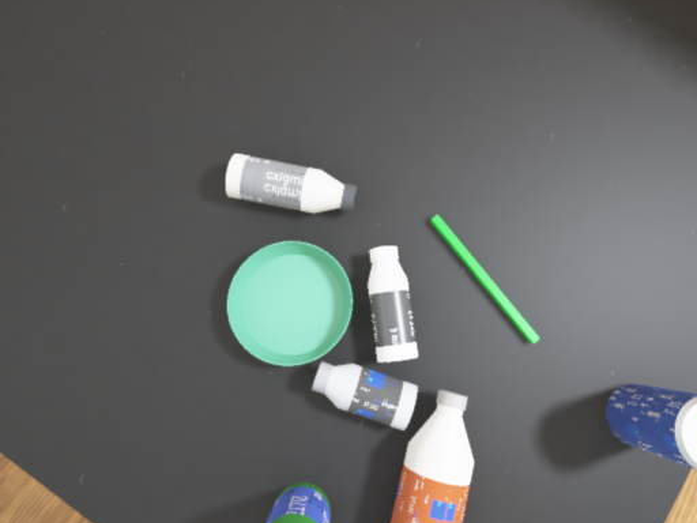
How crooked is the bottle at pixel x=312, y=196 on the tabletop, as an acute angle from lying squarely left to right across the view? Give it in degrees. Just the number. 11
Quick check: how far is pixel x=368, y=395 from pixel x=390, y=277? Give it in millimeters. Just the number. 121
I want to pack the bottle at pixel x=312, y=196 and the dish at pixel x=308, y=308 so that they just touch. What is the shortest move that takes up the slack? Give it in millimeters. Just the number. 37
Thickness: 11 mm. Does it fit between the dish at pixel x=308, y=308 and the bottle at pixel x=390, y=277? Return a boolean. true
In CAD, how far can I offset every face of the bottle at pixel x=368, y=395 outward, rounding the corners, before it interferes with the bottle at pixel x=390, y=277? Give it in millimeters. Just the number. 10
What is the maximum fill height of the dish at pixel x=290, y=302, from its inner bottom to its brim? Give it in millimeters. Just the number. 25
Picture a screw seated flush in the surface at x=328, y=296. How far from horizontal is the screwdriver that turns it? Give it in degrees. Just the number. 90
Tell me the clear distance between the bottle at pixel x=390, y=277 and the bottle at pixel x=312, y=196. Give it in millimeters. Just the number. 48
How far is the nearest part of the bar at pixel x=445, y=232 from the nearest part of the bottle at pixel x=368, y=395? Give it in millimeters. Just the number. 132
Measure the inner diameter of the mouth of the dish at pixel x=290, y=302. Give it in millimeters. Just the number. 128
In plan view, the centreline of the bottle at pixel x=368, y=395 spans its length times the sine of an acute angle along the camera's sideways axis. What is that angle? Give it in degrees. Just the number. 71
